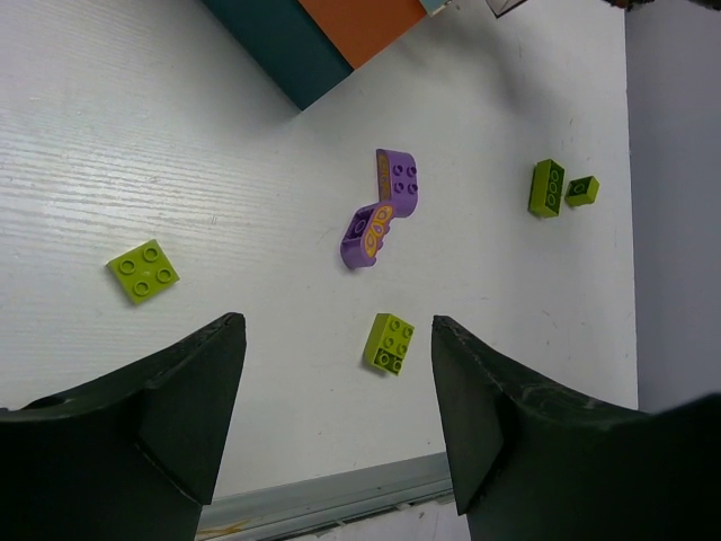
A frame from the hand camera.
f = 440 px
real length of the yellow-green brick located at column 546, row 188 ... 3 inches.
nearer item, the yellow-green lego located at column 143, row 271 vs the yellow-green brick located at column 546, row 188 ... The yellow-green lego.
